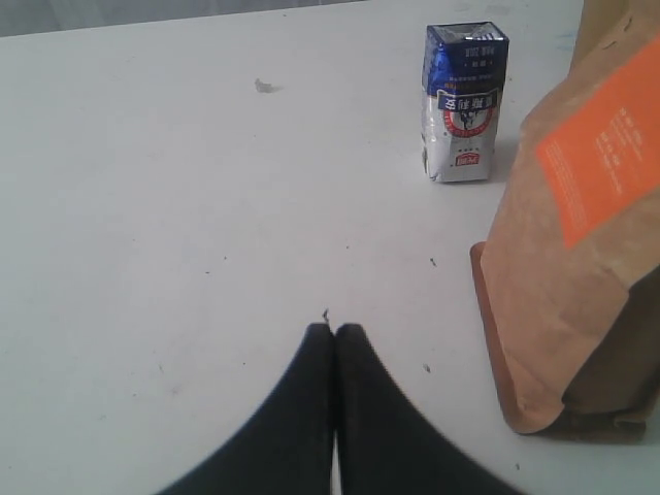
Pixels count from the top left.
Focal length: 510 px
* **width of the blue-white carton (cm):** 4.8
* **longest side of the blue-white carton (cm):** 10.4
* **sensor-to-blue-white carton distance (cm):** 32.0
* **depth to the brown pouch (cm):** 17.4
